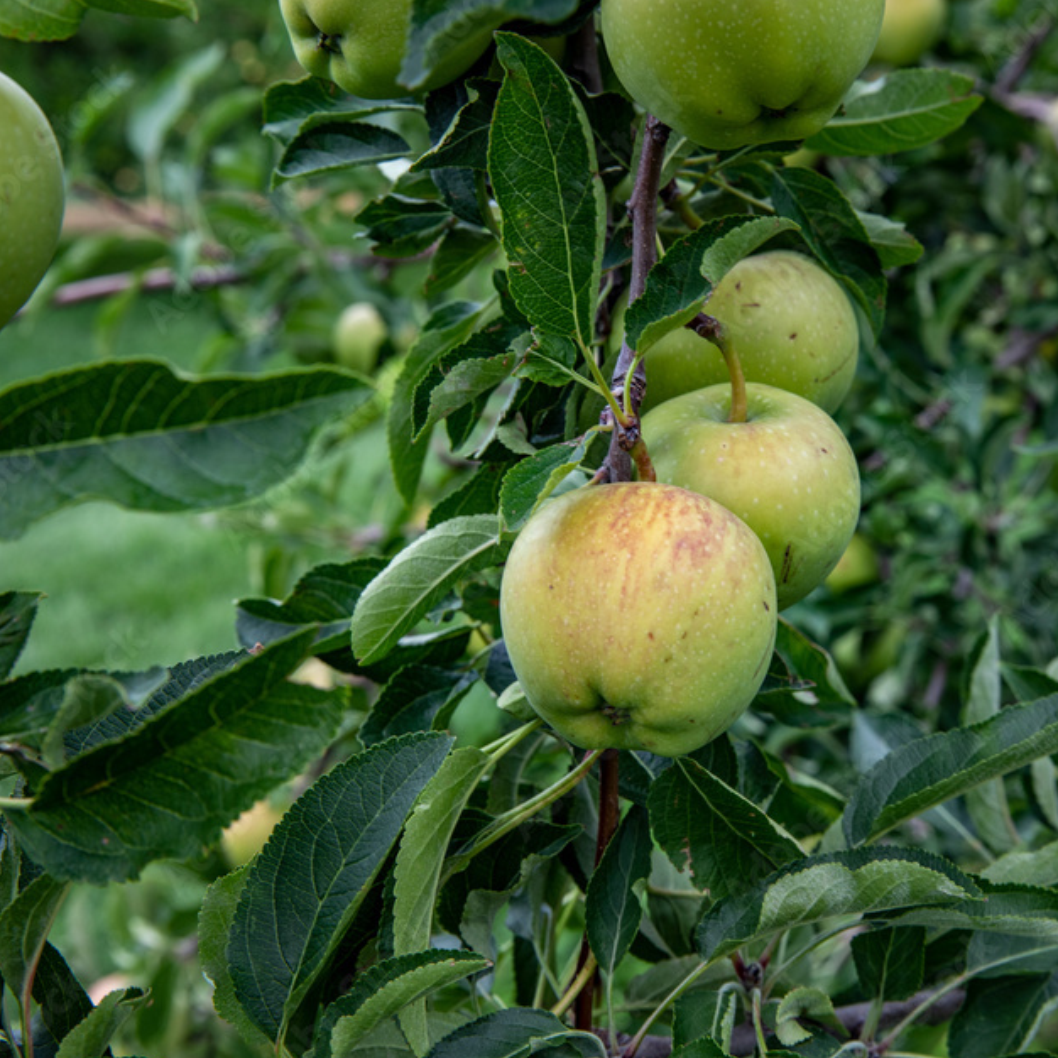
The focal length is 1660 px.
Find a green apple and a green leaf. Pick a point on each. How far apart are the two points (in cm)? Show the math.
Green apple: at (638, 617), depth ≈ 41.8 cm
Green leaf: at (136, 441), depth ≈ 39.6 cm
Offset in the image plane ≈ 12.7 cm
Depth offset = 41.8 − 39.6 = 2.2 cm
Total distance = √(offset in the image plane² + depth offset²) = √(12.7² + 2.2²) = 12.9 cm
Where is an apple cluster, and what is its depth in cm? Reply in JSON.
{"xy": [698, 529], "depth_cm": 42.3}
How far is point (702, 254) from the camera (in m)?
0.430
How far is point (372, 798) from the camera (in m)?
0.450
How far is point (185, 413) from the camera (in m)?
0.398
